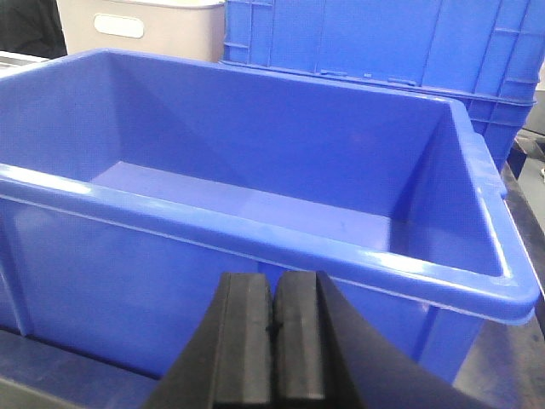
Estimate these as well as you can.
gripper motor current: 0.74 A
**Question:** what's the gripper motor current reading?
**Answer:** The gripper motor current reads 0.74 A.

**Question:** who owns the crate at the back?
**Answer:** can't tell from a photo

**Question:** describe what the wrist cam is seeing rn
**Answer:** A large, open blue bin with nothing visible inside fills most of the view, sitting on a grey surface. Behind it are another blue crate and a beige container. Dark gripper fingers poke in from the bottom edge.

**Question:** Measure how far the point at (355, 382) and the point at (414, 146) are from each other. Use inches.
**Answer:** about 19.0 inches

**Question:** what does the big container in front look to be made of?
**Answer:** plastic, by the look of it

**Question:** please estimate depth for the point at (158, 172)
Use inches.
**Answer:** about 24.5 inches

